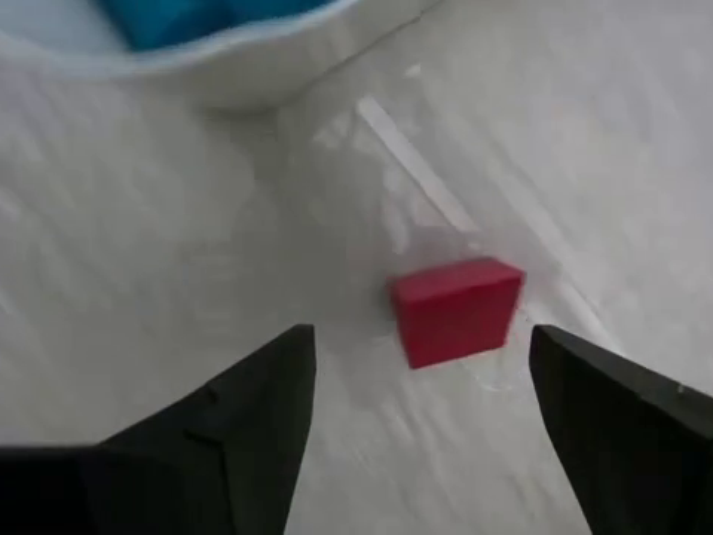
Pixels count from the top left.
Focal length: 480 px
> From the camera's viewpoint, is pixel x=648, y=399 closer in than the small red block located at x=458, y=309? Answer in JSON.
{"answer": true}
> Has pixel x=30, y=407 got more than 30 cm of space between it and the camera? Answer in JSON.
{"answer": false}
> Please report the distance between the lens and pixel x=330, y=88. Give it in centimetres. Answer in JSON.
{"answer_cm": 13.9}
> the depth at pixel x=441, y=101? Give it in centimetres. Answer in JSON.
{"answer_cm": 14.2}
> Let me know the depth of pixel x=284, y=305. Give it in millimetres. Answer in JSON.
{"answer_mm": 147}
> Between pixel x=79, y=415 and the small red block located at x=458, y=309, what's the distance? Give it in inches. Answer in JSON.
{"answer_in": 4.6}
